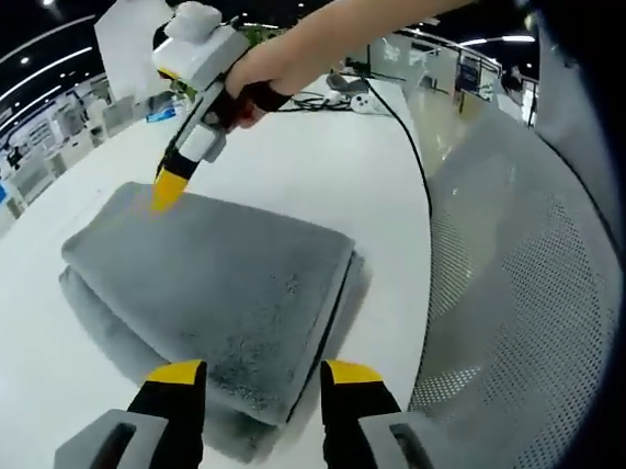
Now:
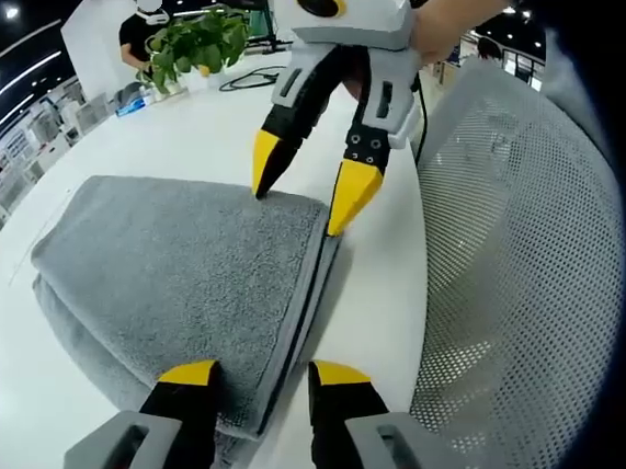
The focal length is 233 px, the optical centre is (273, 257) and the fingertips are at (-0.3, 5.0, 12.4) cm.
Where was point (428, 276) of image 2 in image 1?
[429, 304]
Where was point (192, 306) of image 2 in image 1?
[230, 310]
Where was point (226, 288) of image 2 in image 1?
[262, 298]
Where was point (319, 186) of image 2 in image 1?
[345, 222]
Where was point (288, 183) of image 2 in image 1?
[318, 216]
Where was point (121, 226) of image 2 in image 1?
[159, 234]
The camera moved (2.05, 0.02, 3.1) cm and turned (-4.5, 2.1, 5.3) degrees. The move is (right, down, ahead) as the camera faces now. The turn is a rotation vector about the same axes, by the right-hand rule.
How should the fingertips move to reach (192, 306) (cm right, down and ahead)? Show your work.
In image 1: (230, 310)
Lens distortion: too large to triangulate
Depth by eye ≈ 13.5 cm
Right of the camera ≈ -5.0 cm
Down from the camera ≈ 3.0 cm
From the fingertips = (right, down, depth) − fingertips = (-5.0, 3.0, 13.5) − (-0.3, 5.0, 12.4) = (-4.7, -2.0, 1.1) cm
If I closed now, would that point be between the fingertips? no
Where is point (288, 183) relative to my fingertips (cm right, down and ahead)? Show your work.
In image 1: (318, 216)
Lens distortion: small
Without the rotation = (318, 216) rotated by (4.5, -2.1, -5.3) degrees = (305, 194)
Shift in x = 305 − 288 = 17 px
Pixels from centre = 305 − 273 = 32 px
Depth = (focal length × move right − pixels from centre × move ahead) / shift = (233 × 2.05 − 32 × 3.1) / 17 = (477.65 − 99.2) / 17 = 378.45 / 17 = 22.3 cm
Right of the camera ≈ 1.5 cm
Down from the camera ≈ -7.3 cm
From the fingertips = (right, down, depth) − fingertips = (1.5, -7.3, 22.3) − (-0.3, 5.0, 12.4) = (1.8, -12.3, 9.9) cm
If I closed now, would that point be between the fingertips? no
